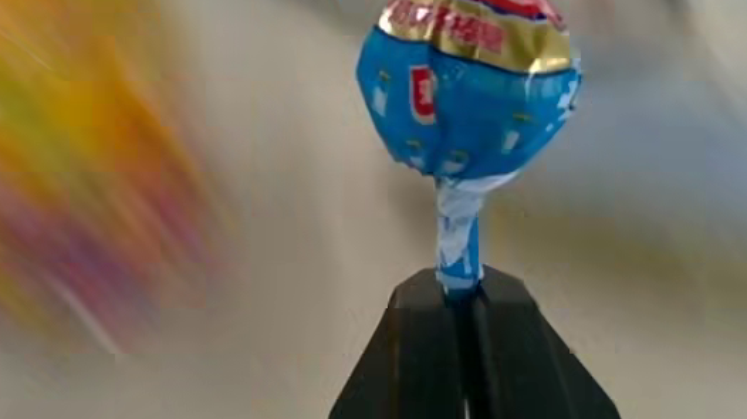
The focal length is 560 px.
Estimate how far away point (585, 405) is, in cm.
6.6
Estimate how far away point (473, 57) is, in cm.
7.8
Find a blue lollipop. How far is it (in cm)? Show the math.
Pixel: (470, 77)
Edges: (392, 155), (580, 72)
Apparent size = sqrt((580 - 392)^2 + (155 - 72)^2) = 206 px
Real size: about 3.1 cm
Depth = focal length * real size / apparent size = 560 * 3.1 / 206 = 8.4 cm
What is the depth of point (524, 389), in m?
0.07
